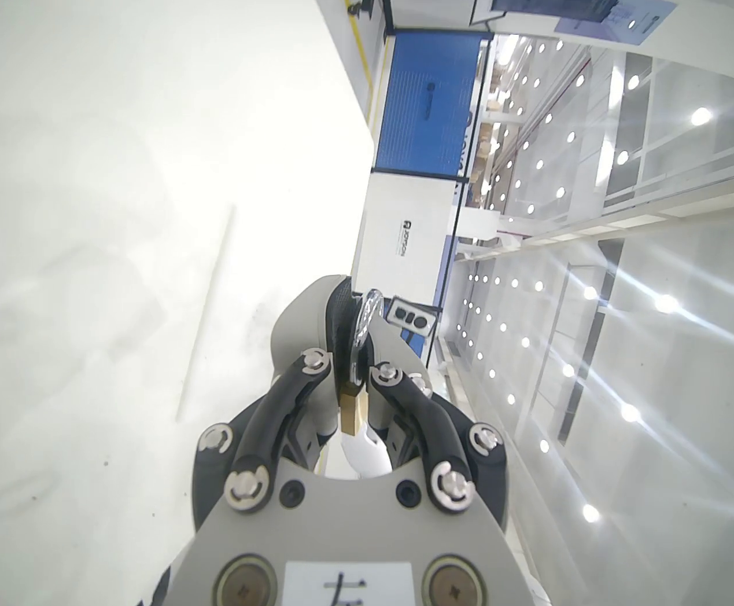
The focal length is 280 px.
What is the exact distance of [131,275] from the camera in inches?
6.25

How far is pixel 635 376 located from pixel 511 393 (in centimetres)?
222.5

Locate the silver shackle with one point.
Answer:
(367, 322)

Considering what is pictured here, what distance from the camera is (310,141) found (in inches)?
13.55

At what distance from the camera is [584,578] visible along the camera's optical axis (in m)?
3.08

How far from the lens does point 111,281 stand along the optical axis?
148mm

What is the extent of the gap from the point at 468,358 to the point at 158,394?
7.10 meters

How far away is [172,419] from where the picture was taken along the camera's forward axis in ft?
0.72

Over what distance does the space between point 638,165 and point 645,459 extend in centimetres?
342.0

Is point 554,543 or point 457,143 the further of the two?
point 554,543

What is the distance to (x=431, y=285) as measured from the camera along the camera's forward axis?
3.14 m

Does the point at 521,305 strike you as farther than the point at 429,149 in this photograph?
Yes

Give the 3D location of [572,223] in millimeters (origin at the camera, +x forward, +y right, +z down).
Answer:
(4119, 3088, -1198)

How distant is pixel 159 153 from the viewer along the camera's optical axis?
0.16m

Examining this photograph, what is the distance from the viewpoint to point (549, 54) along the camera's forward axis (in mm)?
4693

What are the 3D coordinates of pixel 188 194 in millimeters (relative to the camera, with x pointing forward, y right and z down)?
(186, -126, -76)

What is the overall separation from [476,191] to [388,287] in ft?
15.17

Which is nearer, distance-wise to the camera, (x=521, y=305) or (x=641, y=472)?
(x=641, y=472)
